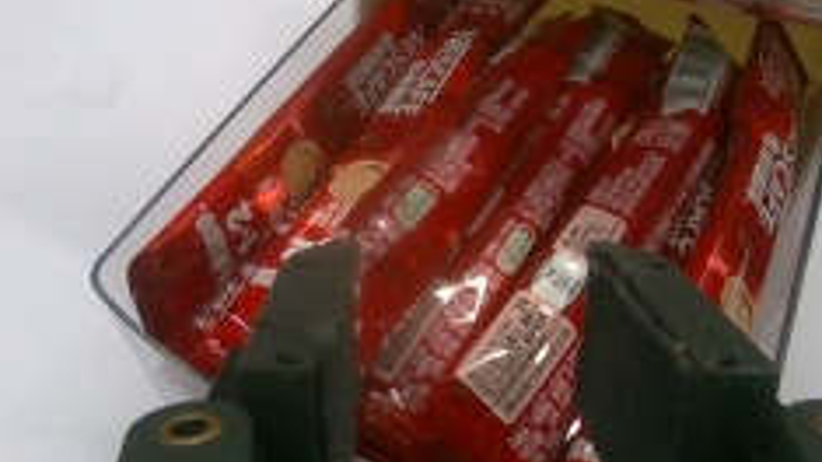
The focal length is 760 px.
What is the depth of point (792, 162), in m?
0.174
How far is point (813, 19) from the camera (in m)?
0.155
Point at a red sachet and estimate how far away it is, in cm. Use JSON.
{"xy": [187, 260], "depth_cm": 15.0}
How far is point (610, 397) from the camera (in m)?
0.090
